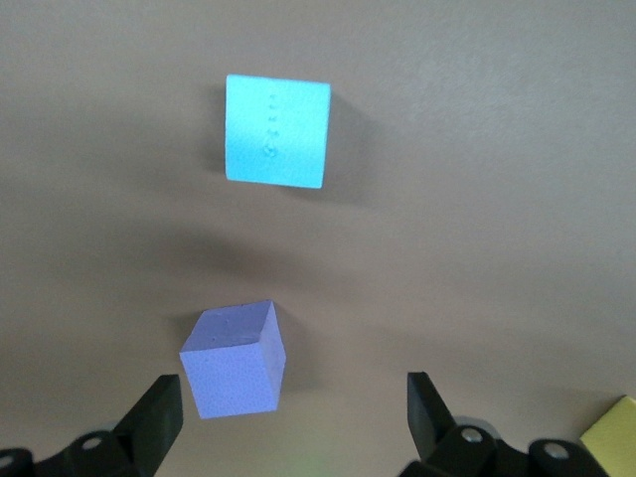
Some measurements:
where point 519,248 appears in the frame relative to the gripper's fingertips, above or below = Above
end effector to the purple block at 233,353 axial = 3.8 inches
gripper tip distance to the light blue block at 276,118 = 5.5 inches
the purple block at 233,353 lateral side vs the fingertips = Left
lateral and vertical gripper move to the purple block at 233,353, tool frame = Left: 1.9 inches and down: 1.1 inches
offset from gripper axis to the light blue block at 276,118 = Left: 0.5 inches and up: 4.8 inches
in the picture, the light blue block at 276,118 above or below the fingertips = Above
